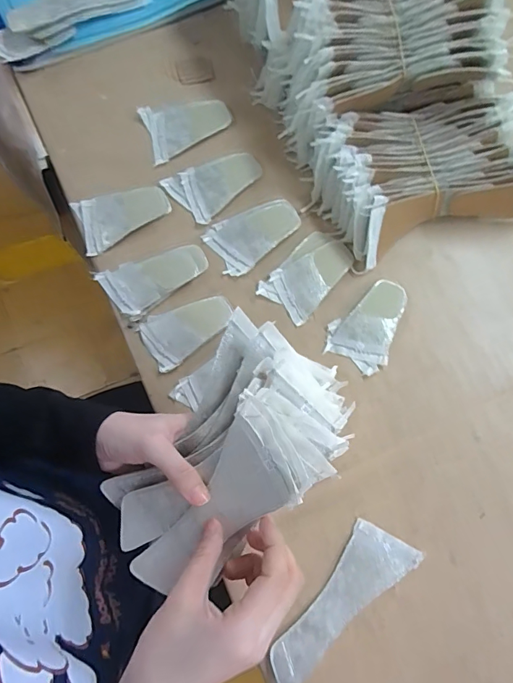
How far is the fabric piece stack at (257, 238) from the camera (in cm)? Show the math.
Opposite edges: (218, 256), (292, 206)
Actual size ≈ 9.7 cm
Size in the image = √((292 - 218)² + (256 - 206)²) = 89 px
Focal length ≈ 430 px
Depth = focal length · actual size / size in the image = 430 · 9.7 / 89 = 46.9 cm
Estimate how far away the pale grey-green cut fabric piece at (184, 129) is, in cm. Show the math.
Opposite edges: (149, 137), (228, 110)
Actual size ≈ 9.7 cm
Size in the image = √((228 - 149)² + (137 - 110)²) = 83 px
Depth = focal length · actual size / size in the image = 430 · 9.7 / 83 = 50.3 cm
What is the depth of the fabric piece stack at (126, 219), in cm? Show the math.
Opposite edges: (81, 231), (170, 203)
Actual size ≈ 10.2 cm
Size in the image = √((170 - 81)² + (231 - 203)²) = 93 px
Depth = focal length · actual size / size in the image = 430 · 10.2 / 93 = 47.2 cm
